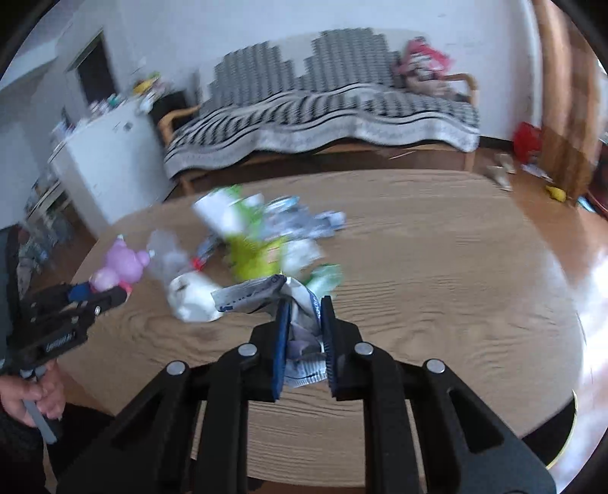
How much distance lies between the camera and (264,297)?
13.1 cm

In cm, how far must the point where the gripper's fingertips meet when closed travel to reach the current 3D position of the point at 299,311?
1.6

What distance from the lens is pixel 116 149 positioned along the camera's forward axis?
1080mm

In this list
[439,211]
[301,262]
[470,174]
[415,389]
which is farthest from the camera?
[470,174]

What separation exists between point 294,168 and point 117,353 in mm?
1462

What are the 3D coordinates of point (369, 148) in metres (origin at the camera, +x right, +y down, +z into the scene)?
(0.292, -0.456, 0.966)

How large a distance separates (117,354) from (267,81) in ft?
5.140

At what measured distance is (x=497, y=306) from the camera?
0.218m

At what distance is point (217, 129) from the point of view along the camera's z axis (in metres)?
1.003

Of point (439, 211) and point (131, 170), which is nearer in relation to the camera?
point (439, 211)

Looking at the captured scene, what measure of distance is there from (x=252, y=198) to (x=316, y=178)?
16.0cm

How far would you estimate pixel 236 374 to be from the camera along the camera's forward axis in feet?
0.206

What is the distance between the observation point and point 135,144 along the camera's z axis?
48.90 inches

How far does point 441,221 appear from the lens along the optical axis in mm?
339

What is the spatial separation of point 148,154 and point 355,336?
1.944m

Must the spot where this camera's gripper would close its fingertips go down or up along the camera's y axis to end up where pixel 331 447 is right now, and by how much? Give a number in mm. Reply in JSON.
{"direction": "down", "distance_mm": 153}

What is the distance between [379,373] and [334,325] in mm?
32

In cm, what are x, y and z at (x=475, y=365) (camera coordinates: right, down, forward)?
(18.7, 12.8, 18.0)

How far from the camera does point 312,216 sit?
348 mm

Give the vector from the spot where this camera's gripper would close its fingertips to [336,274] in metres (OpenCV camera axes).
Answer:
(0.038, -0.005, 0.157)

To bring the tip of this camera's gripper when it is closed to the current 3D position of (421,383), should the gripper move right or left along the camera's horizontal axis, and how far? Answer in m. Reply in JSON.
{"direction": "right", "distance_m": 0.039}

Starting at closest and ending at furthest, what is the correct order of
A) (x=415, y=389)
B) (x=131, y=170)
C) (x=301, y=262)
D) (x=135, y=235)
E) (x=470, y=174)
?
(x=415, y=389), (x=301, y=262), (x=470, y=174), (x=135, y=235), (x=131, y=170)

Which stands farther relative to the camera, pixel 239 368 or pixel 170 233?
pixel 170 233

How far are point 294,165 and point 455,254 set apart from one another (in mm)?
1419

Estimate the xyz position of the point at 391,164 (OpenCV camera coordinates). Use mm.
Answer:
(557, -547, 1366)

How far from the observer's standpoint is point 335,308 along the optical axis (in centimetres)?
27.3
